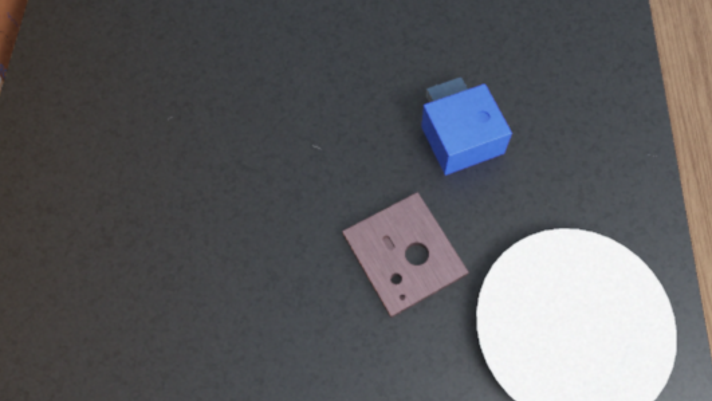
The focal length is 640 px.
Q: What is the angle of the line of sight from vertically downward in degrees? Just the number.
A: 23
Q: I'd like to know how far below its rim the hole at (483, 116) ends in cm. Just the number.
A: 0.3
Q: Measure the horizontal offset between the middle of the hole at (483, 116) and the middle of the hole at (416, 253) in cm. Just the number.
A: 16.4
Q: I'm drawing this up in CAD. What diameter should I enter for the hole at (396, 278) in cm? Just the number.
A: 1.3
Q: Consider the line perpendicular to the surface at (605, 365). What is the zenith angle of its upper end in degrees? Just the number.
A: 1
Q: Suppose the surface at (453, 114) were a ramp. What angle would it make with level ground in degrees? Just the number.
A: 0
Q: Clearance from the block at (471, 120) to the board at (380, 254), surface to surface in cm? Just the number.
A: 4.1
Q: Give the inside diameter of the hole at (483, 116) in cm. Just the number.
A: 1.5
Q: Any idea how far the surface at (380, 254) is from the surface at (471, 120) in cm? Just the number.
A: 17.8
